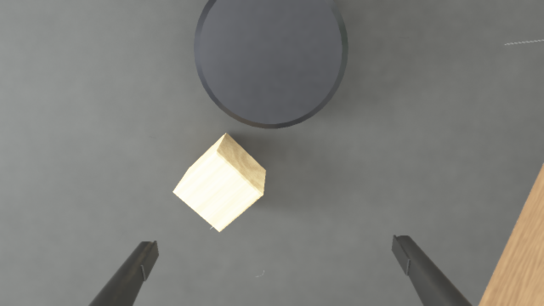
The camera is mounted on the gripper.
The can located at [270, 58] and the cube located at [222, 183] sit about 79 mm from each other.
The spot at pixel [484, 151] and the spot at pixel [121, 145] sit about 257 mm from each other.
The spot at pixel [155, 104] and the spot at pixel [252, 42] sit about 88 mm from each other.
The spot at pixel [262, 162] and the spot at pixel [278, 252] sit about 78 mm from each other.
